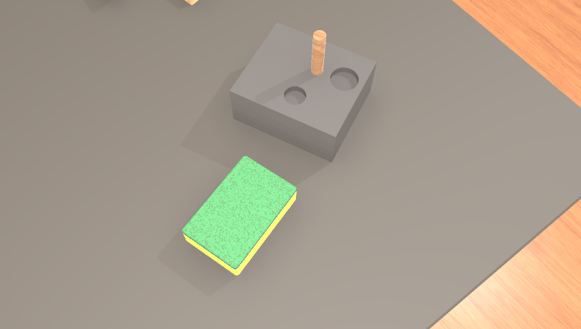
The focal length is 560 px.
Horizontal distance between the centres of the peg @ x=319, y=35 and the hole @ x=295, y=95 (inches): 1.5
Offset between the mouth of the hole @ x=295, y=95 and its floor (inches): 0.3
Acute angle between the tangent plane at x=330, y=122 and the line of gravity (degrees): 90
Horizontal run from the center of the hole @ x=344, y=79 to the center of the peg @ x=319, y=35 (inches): 1.1
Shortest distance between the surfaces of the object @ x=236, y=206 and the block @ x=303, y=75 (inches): 1.7
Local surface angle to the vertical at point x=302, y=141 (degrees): 0
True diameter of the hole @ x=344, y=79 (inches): 1.1
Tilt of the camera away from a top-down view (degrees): 28
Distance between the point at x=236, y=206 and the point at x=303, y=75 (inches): 5.8
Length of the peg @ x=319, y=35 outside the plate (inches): 2.1
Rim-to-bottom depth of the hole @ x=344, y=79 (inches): 0.3
